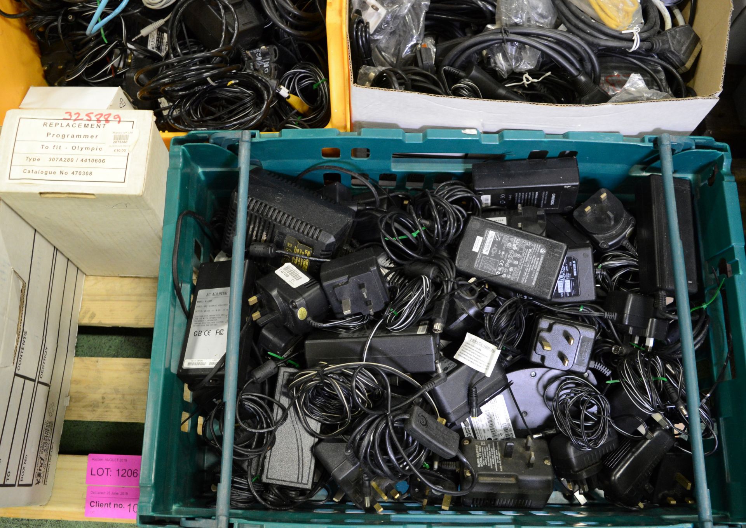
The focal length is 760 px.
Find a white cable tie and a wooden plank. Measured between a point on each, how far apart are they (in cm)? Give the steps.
White cable tie: pixel (529, 80), depth: about 90.3 cm
Wooden plank: pixel (108, 389), depth: about 95.2 cm
Offset across the image: about 64.0 cm
Depth offset = 95.2 - 90.3 = 4.9 cm
Distance = sqrt(offset across the image^2 + depth offset^2) = sqrt(64.0^2 + 4.9^2) = 64.2 cm
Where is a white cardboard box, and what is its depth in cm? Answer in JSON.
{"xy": [77, 98], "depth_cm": 87.9}
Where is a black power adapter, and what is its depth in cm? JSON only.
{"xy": [380, 349], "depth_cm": 80.9}
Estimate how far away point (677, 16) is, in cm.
93.5
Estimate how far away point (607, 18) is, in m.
0.89
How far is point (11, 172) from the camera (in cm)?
80.3
